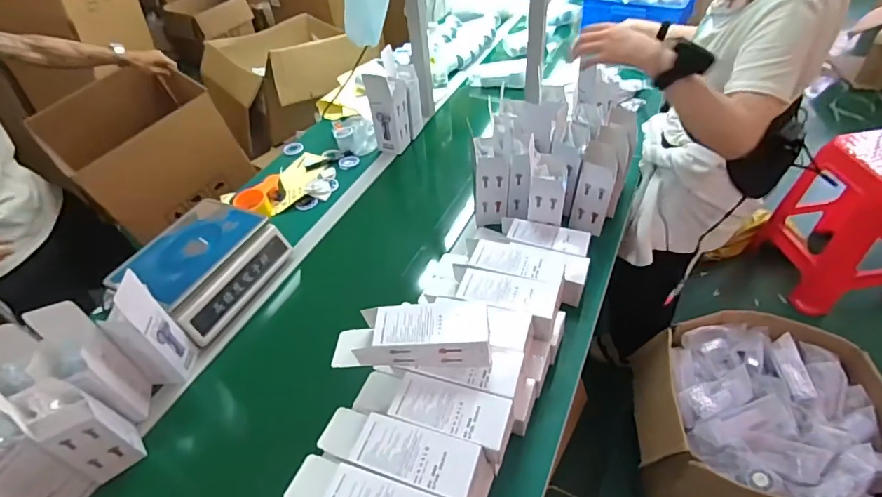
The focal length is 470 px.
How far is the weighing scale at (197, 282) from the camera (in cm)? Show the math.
Opposite edges: (104, 284), (291, 247)
Physical size ≈ 41.0 cm
Size in the image = √((291 - 104)² + (284 - 247)²) = 191 px
Distance from the camera = focal length · physical size / size in the image = 470 · 41.0 / 191 = 100.9 cm
